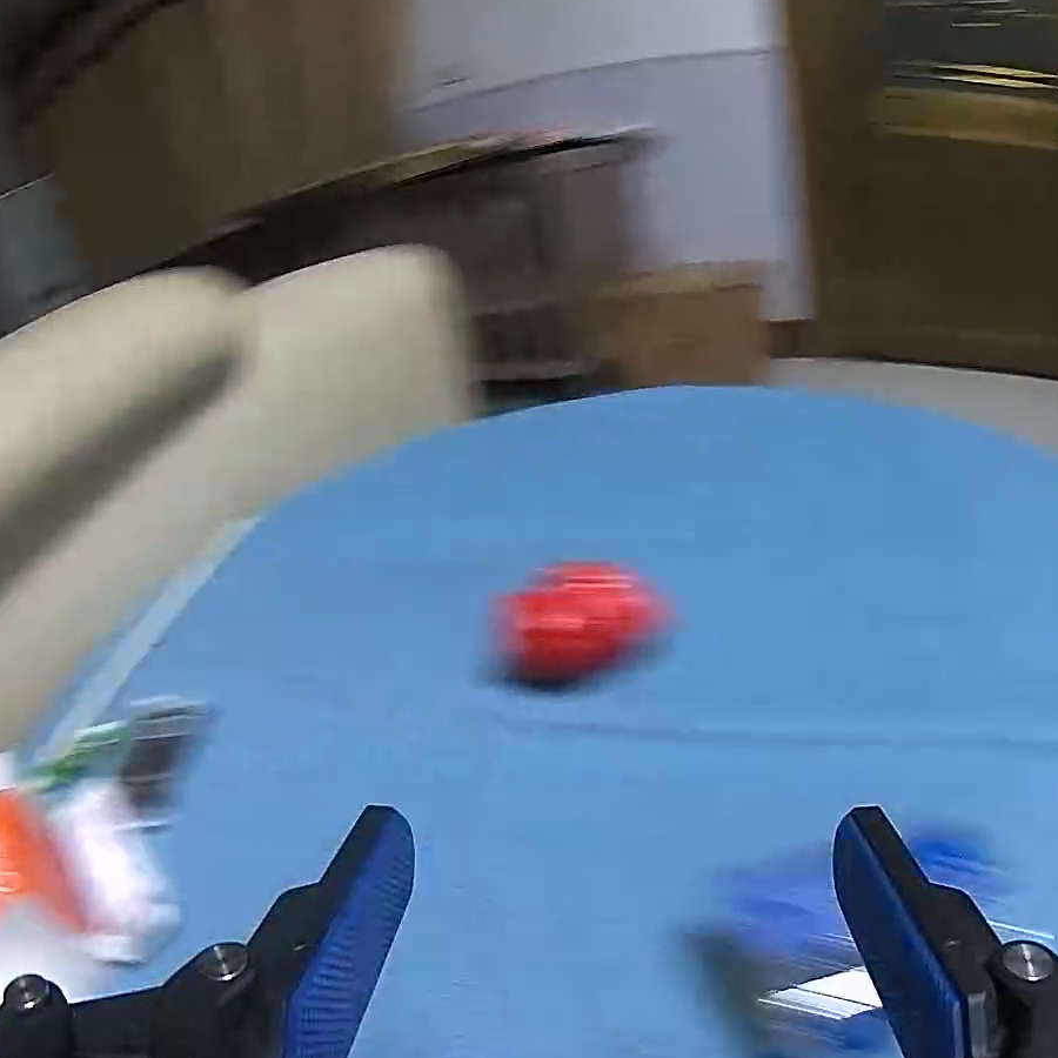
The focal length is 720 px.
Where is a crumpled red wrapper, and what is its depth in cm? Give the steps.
Position in the image: (580, 624)
Edge pixels: (501, 655), (644, 584)
Span in pixels = √((644 − 501)² + (655 − 584)²) = 160 px
True span ≈ 8.2 cm
Depth = focal length × true span ÷ span in pixels = 720 × 8.2 ÷ 160 = 36.9 cm
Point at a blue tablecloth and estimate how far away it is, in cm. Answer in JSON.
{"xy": [857, 550], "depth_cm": 43.0}
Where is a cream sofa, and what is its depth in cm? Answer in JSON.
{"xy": [31, 457], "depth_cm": 37.7}
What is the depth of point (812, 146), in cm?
188.1
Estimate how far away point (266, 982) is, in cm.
6.7
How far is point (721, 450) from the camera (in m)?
0.560
